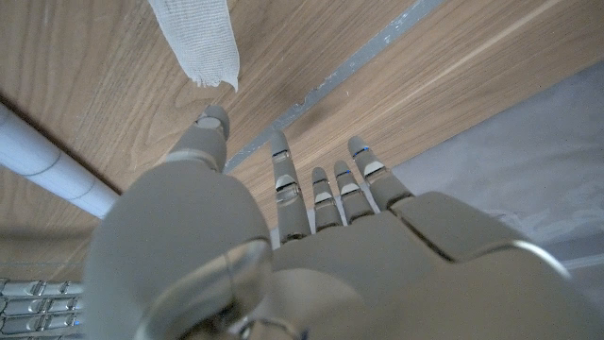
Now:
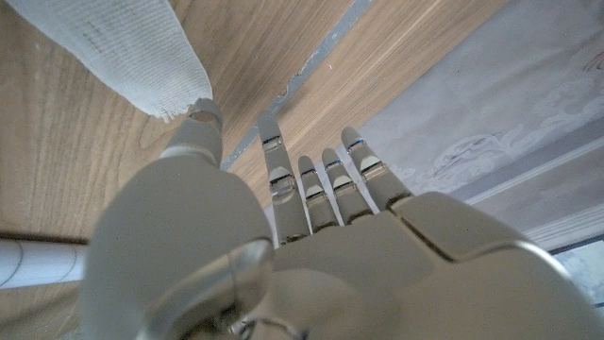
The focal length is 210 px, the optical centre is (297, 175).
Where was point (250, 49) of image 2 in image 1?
[278, 50]
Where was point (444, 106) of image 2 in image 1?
[464, 172]
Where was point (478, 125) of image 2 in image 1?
[497, 198]
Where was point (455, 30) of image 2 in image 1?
[479, 103]
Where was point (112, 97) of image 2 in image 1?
[167, 52]
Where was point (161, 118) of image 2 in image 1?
[196, 84]
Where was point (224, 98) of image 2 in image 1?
[248, 88]
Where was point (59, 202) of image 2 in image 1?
[102, 129]
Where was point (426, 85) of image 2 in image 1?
[448, 150]
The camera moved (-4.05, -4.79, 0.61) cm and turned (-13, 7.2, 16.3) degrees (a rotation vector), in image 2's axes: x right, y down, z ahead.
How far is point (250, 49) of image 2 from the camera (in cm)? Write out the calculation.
In image 1: (278, 50)
Lens distortion: small, but non-square pixels can throw off triangulation
Depth by eye ≈ 15.4 cm
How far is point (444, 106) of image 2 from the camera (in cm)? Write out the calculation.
In image 1: (464, 172)
Lens distortion: small
Without the rotation = (464, 172) rotated by (13, -7.2, -16.3) degrees = (418, 84)
Parallax in x = 418 − 444 = -26 px
Pixels from centre = 418 − 297 = 121 px
Depth = (focal length × move right − pixels from centre × move ahead) ÷ parallax = (210 × (-4.05) − 121 × 0.61) ÷ (-26) = (-850.5 − 73.81) ÷ (-26) = -924.31 ÷ (-26) = 35.6 cm
